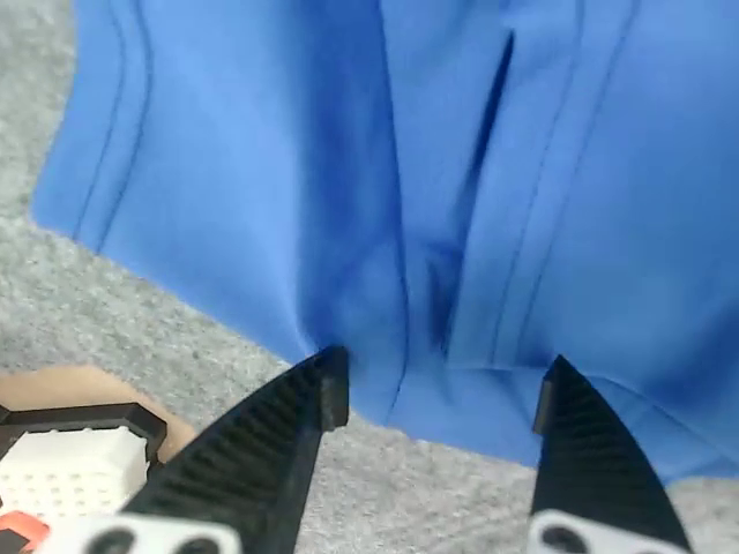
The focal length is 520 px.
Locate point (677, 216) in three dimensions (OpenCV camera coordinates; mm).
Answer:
(66, -12, 111)

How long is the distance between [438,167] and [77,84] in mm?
81

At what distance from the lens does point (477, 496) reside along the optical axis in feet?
0.597

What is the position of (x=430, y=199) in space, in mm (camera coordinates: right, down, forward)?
(15, -17, 119)

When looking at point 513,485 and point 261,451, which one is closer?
point 261,451

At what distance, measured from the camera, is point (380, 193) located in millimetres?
119

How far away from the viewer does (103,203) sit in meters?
0.132

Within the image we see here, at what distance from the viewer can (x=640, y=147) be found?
104 millimetres

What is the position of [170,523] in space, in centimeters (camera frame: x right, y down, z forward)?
(-2.7, 3.5, 7.4)

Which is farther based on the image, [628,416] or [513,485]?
[513,485]

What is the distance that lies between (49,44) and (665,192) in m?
0.134

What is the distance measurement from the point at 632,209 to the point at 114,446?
176 millimetres

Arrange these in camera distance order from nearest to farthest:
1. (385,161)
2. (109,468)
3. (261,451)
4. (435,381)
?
(261,451) < (385,161) < (435,381) < (109,468)

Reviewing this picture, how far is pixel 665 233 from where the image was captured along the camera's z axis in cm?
11.4

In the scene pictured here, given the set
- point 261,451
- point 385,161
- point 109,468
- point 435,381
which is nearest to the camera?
point 261,451

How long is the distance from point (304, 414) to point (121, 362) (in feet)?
0.301

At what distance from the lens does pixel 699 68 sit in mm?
95

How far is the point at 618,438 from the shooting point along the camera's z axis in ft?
0.311

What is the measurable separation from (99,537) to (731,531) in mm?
199

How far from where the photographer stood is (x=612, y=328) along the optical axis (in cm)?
12.9

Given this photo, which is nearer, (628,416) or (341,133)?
(341,133)

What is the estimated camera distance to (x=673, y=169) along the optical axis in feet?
0.346
